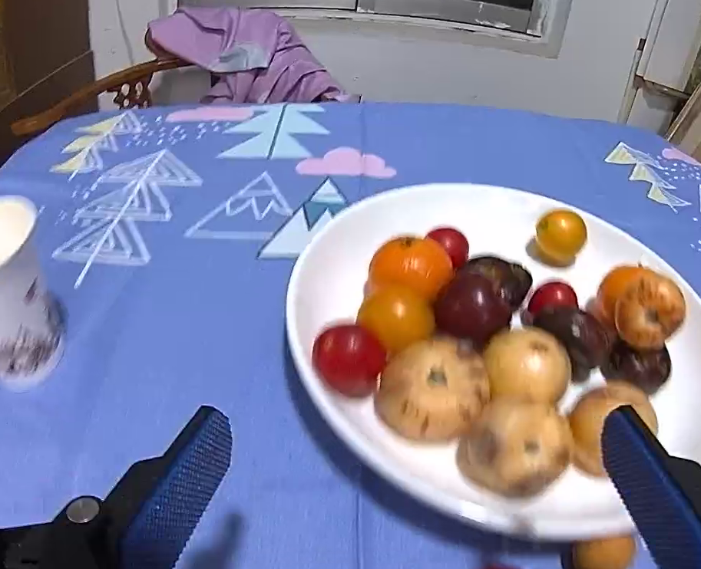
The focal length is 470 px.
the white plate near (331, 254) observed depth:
27 cm
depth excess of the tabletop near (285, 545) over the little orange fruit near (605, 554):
3 cm
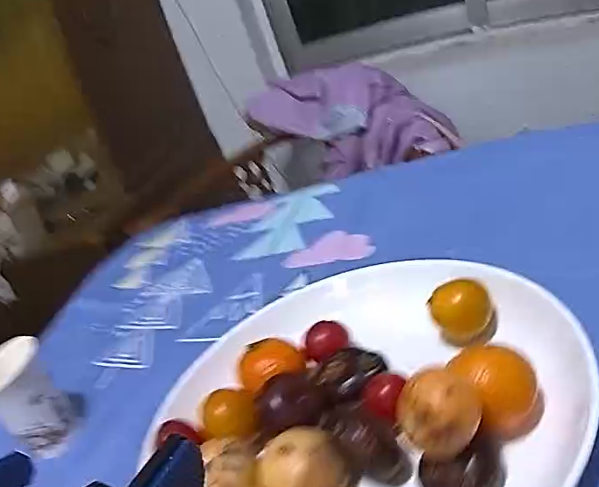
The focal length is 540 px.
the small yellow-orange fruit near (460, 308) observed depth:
30 cm
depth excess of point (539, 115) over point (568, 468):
106 cm
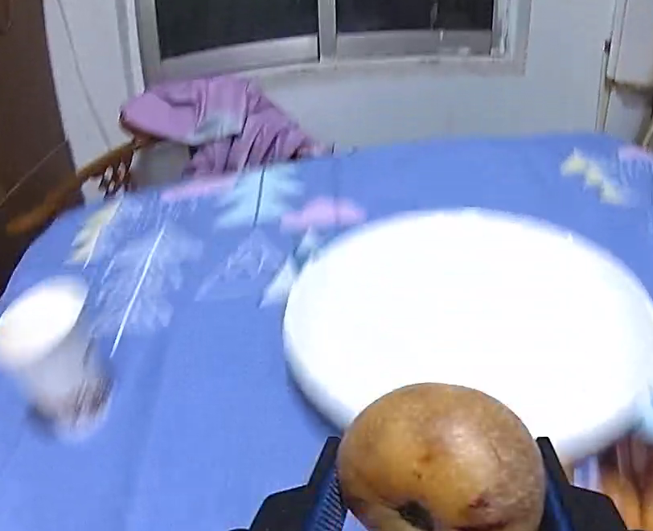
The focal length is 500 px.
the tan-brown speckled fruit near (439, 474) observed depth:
8 cm
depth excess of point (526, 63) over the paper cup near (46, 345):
109 cm
